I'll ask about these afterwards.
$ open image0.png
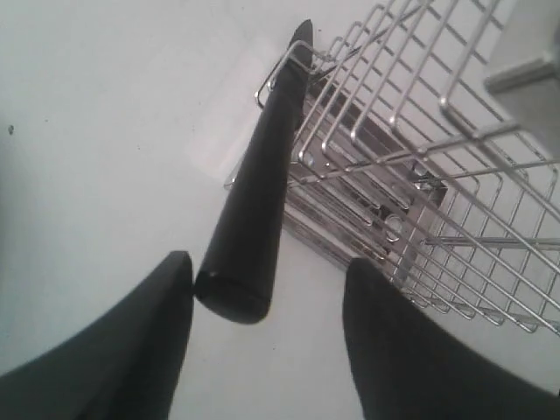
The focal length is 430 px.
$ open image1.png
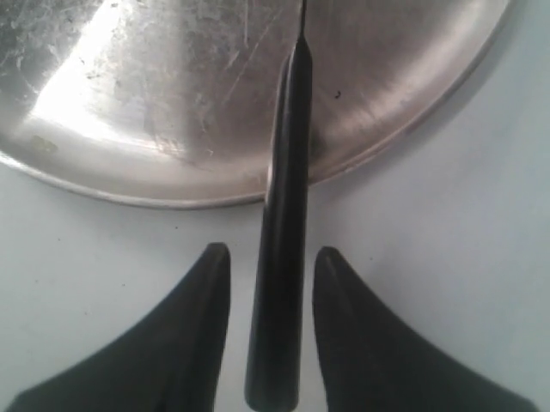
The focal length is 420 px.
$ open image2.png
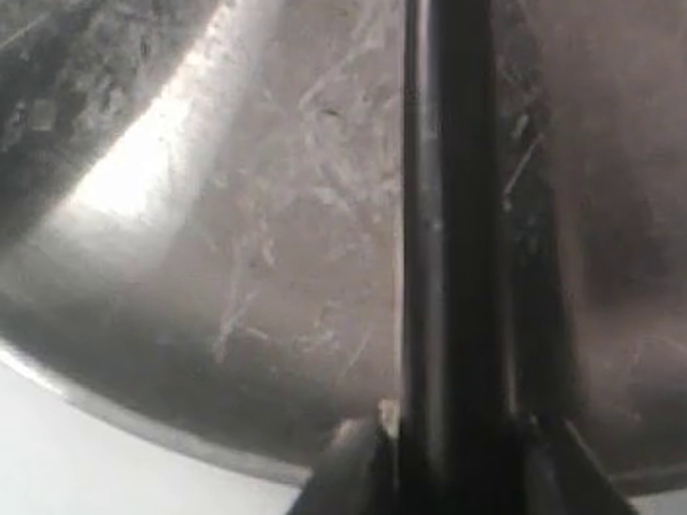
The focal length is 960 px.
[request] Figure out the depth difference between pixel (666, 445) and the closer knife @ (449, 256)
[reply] 0.022 meters
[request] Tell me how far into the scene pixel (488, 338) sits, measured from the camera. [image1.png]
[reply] 0.161 meters
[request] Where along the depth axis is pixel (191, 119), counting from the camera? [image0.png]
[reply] 0.251 meters
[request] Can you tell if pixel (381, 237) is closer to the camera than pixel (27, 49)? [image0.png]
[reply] no
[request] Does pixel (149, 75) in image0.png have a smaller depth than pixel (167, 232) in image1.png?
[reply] no
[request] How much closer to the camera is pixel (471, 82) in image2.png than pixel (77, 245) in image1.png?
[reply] 0.047 meters
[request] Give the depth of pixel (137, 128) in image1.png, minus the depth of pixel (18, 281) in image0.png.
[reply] -0.043 meters
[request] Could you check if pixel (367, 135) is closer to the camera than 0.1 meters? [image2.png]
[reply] no
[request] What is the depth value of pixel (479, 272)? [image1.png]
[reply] 0.162 meters
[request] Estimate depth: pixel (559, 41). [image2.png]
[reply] 0.145 meters
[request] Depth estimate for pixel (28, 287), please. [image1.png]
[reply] 0.171 meters
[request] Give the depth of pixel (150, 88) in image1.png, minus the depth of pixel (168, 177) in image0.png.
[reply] -0.075 meters
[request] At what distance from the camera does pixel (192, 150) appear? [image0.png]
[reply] 0.250 meters
